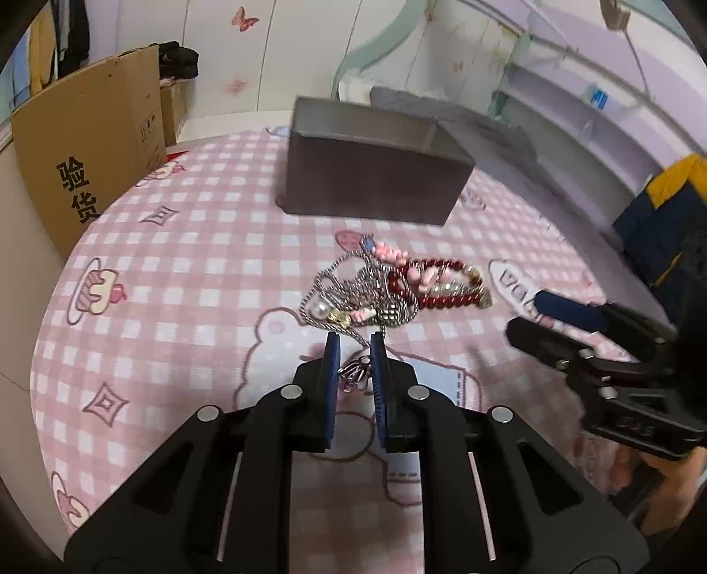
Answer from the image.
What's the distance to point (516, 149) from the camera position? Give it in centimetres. 120.8 centimetres, roughly.
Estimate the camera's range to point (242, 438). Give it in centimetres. That's 6.4 centimetres.
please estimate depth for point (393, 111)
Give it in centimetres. About 22.9 centimetres from the camera.
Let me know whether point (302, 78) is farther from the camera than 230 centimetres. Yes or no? no
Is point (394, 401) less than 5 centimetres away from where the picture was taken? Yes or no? no
